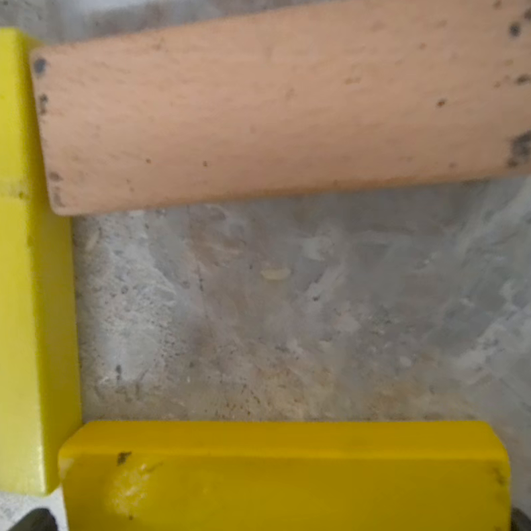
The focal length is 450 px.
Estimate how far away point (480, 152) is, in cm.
7.5
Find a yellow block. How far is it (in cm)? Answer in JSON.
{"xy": [361, 510], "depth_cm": 8.5}
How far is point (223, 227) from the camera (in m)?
0.10
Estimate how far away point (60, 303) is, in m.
0.10
